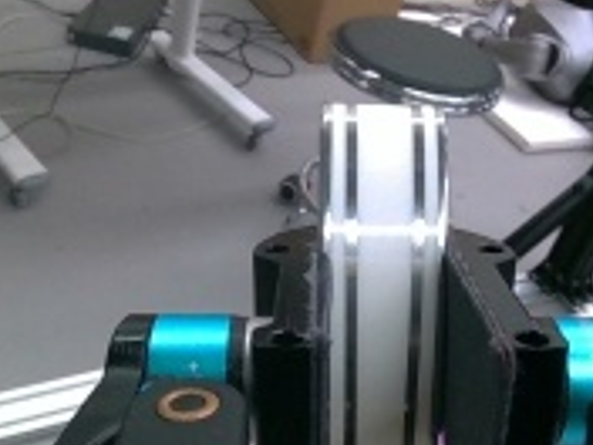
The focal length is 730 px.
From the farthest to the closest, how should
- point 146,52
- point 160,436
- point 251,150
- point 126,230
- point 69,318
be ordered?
point 146,52 → point 251,150 → point 126,230 → point 69,318 → point 160,436

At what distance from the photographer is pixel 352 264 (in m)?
0.09

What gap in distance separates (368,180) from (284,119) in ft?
6.18

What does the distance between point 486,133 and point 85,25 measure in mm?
1168

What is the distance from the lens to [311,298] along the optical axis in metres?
0.08

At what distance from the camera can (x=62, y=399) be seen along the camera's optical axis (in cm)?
112.4

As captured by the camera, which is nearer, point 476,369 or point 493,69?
point 476,369

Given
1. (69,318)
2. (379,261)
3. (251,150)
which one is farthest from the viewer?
(251,150)

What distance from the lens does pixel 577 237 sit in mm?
1485

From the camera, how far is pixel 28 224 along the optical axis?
1.43 metres

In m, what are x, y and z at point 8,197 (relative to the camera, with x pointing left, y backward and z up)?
(0.579, -1.482, 0.049)

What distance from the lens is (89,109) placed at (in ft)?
5.91

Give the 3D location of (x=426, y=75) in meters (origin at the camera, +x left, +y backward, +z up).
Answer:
(-0.215, -1.223, 0.242)

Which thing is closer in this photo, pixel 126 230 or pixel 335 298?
pixel 335 298

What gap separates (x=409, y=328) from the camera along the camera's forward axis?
0.285 ft

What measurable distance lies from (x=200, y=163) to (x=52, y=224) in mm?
397

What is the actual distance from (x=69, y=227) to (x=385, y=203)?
1.43 meters

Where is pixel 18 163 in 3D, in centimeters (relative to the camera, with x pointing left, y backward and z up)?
(55.4, -147.4, 11.6)

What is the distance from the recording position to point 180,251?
4.766 ft

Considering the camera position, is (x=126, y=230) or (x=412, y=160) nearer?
(x=412, y=160)

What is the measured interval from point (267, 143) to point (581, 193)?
2.505 ft

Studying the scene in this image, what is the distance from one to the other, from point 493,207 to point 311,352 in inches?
71.34

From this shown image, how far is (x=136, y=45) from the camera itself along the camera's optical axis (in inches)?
80.98
